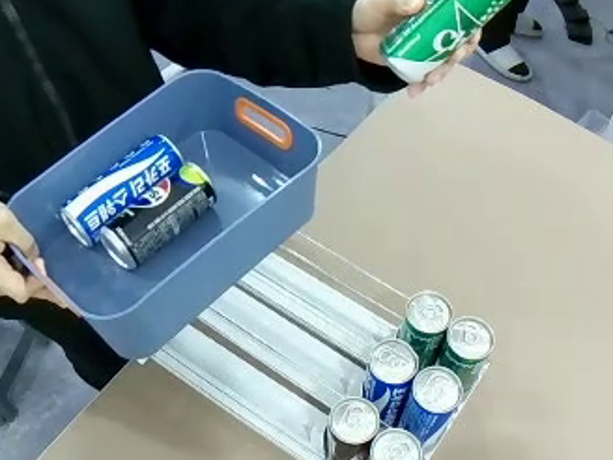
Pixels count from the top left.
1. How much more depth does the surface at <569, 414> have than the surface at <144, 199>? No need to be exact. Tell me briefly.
Roughly 112 millimetres.
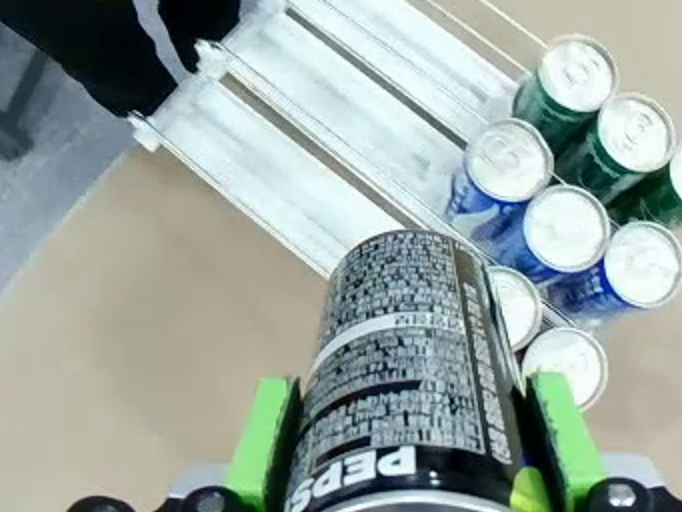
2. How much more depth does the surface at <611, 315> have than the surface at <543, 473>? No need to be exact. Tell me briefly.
Roughly 326 millimetres.
